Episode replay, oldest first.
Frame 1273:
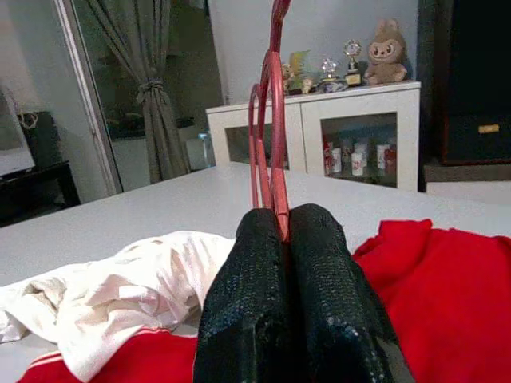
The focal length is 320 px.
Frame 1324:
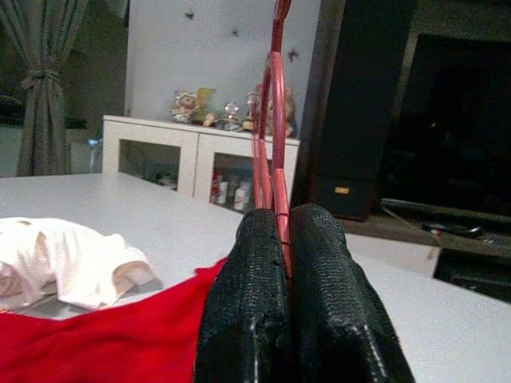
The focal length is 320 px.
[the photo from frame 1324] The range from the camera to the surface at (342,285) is 0.061 meters.
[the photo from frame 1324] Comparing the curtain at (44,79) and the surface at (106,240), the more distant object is the curtain at (44,79).
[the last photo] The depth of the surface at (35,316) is 0.325 meters.
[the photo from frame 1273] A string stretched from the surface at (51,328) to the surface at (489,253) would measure 0.464 meters.
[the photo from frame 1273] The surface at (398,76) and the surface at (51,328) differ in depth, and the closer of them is the surface at (51,328).
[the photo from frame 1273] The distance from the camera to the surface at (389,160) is 1.109 meters.
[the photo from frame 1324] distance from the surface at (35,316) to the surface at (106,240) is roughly 0.125 meters
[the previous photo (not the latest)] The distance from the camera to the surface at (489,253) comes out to 0.327 meters.
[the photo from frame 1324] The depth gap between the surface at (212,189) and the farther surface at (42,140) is 0.245 meters.
